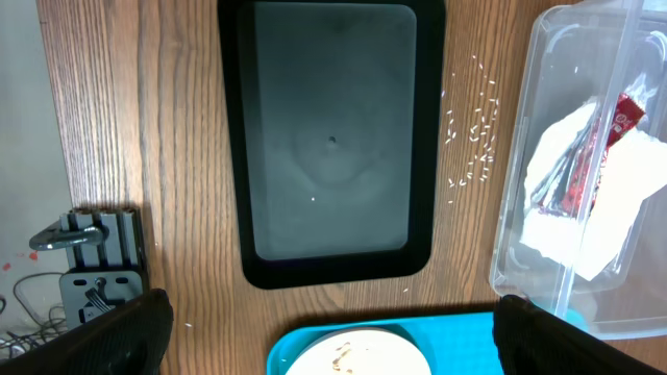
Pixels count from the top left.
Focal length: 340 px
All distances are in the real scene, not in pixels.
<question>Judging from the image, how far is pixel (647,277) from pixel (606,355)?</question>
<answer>About 52.0 cm.</answer>
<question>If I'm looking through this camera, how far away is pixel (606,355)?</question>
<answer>About 6.1 cm.</answer>
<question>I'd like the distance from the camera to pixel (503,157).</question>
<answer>About 37.2 cm.</answer>
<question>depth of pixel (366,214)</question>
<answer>About 36.1 cm.</answer>
